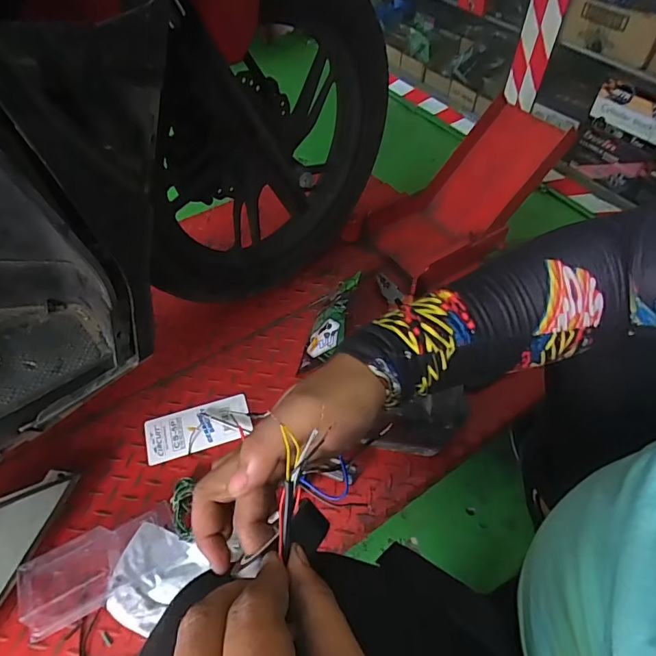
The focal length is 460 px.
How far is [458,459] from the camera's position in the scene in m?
0.648

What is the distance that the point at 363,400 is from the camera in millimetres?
273

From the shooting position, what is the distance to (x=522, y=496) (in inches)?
30.04

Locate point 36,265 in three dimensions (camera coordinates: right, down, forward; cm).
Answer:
(-27.5, -5.9, 43.1)

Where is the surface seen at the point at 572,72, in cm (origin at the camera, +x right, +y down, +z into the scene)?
(62.0, -64.8, 115.7)

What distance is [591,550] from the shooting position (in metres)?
0.283

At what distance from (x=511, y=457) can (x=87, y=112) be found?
778mm

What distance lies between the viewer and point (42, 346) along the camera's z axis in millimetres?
422

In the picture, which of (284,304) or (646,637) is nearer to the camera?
(646,637)

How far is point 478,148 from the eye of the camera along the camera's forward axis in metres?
0.897

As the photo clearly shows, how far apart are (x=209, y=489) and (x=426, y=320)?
0.601ft

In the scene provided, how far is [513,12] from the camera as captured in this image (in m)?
1.182

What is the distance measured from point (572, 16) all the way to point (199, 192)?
953 millimetres

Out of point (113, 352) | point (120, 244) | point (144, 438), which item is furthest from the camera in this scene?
point (144, 438)

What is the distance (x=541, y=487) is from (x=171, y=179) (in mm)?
735

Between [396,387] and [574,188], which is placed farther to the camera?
[574,188]

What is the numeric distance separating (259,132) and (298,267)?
292mm

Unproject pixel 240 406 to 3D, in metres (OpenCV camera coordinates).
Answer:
(-0.131, 0.118, 0.685)

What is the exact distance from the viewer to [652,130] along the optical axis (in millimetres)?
1001

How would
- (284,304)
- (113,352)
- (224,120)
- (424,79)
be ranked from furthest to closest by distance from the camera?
(424,79)
(284,304)
(224,120)
(113,352)

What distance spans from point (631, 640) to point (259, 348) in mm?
612

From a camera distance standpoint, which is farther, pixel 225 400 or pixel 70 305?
pixel 225 400

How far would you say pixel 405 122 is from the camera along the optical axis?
150.9 cm
